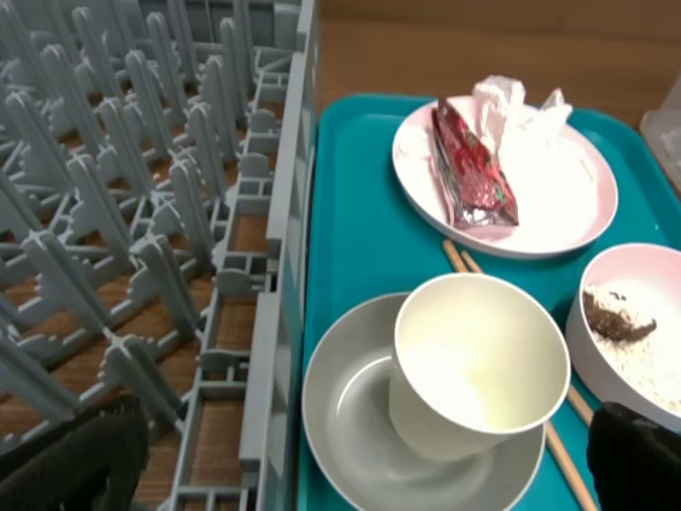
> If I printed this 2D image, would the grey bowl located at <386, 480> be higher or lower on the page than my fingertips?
lower
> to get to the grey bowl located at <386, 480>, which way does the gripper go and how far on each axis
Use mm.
right 9 / down 140 / forward 95
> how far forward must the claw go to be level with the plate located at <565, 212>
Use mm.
285
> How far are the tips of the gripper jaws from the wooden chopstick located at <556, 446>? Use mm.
209
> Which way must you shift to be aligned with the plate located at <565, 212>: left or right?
right
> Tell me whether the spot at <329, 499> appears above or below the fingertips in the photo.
below
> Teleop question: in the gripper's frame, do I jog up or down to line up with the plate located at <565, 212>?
down
